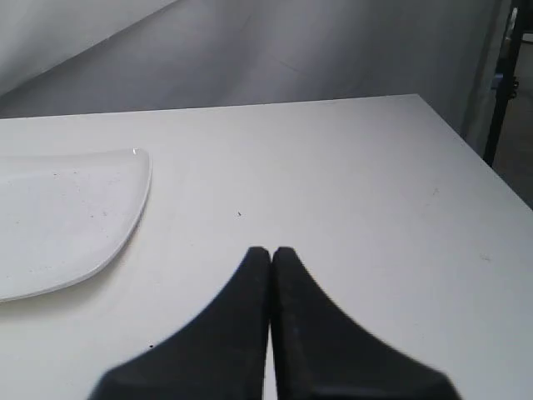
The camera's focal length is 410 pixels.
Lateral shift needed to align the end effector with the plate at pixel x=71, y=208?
left 20.6 centimeters
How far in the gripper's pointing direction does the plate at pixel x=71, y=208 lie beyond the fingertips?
about 30.8 centimeters
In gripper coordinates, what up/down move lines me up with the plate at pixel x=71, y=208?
down 10.7 centimeters
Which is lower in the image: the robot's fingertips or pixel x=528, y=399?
pixel x=528, y=399
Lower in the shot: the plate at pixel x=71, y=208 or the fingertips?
the fingertips
